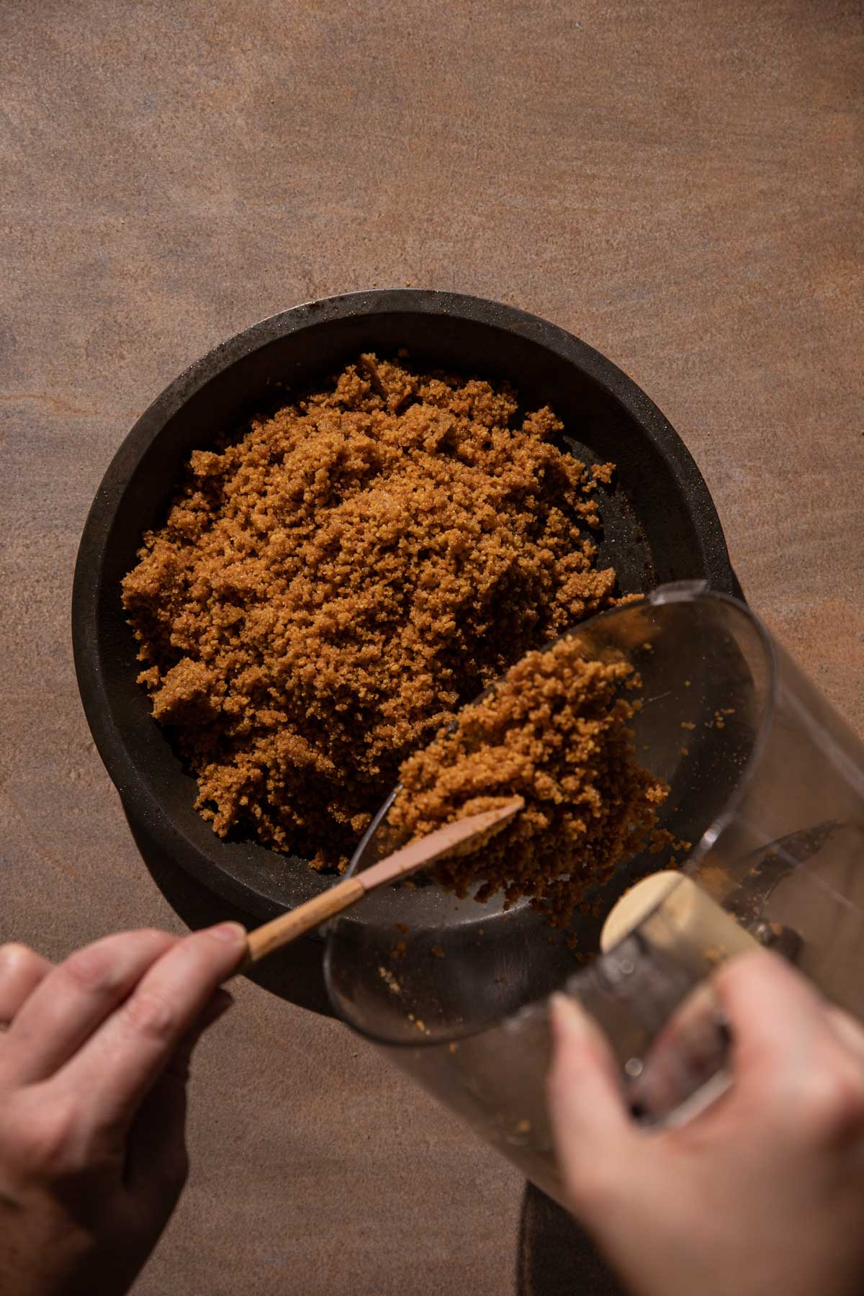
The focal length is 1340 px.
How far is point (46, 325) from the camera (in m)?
0.552
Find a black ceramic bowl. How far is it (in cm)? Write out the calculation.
Pixel: (301, 356)
Edge pixels: (83, 699), (601, 356)
Span in the image = √((601 − 83)² + (699 − 356)²) = 621 px
Real span ≈ 23.0 cm
Distance = focal length × real span ÷ span in the image = 1340 × 23.0 ÷ 621 = 49.6 cm
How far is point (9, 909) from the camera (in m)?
0.542
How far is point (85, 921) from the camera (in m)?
0.540
